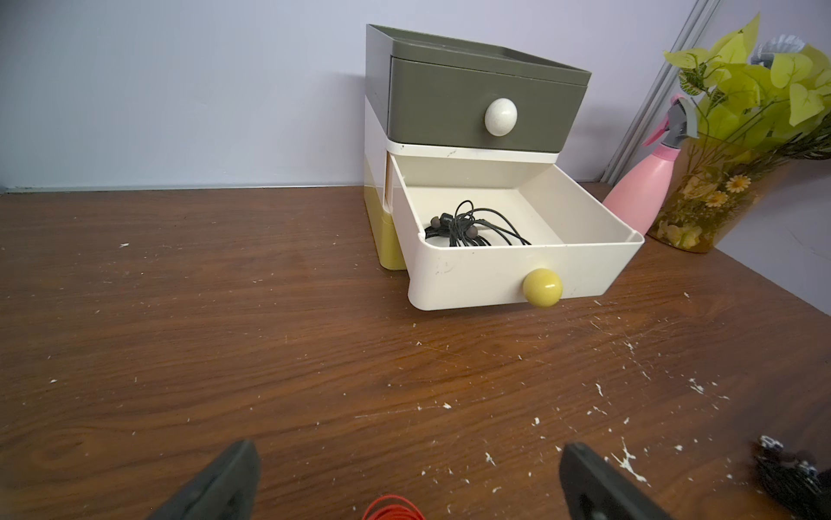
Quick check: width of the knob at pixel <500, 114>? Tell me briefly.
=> Looks like 2.9 centimetres.
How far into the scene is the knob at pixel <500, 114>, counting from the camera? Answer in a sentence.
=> It's about 26.6 centimetres away.
